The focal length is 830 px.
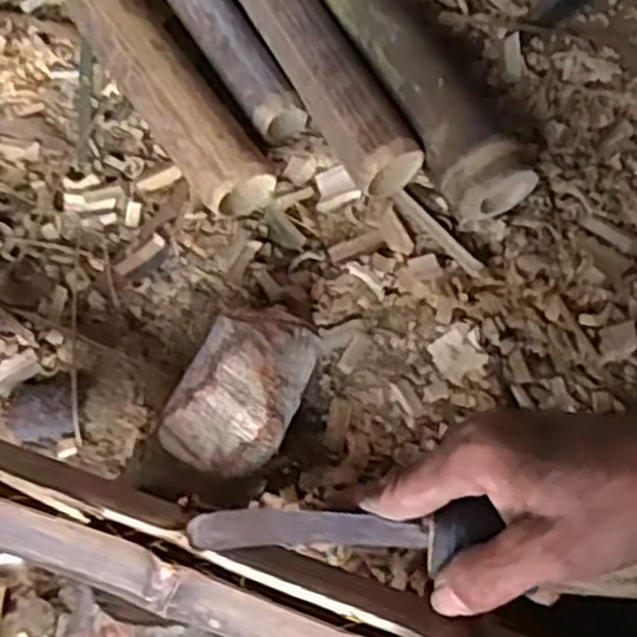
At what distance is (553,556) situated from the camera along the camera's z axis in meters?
0.342

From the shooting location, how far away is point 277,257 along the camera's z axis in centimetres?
62.8

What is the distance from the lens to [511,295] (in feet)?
1.987

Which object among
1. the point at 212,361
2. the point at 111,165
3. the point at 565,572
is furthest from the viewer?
the point at 111,165

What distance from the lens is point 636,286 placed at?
0.604m

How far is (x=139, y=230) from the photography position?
64.0 centimetres

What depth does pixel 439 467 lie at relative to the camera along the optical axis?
374mm

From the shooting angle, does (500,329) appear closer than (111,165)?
Yes

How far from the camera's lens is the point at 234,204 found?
2.080 feet

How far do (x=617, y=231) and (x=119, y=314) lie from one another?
0.379 m

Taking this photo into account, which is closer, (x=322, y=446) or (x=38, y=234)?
(x=322, y=446)

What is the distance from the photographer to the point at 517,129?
643 millimetres

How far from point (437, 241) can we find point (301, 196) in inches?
4.44

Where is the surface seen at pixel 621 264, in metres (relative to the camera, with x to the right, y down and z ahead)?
(0.228, -0.041, 0.610)

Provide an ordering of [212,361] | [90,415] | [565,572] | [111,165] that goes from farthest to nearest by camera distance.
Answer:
[111,165] > [90,415] > [212,361] > [565,572]

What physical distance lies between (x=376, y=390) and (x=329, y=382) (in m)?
0.034

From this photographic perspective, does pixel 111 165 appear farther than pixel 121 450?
Yes

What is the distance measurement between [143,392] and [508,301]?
0.270 m

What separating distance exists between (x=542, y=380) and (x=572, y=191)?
0.158 metres

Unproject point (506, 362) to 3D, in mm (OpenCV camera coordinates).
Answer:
(133, 31, 586)

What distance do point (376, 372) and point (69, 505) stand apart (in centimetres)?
22.4

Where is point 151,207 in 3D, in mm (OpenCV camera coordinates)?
(-130, -87, 649)

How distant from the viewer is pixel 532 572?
346mm
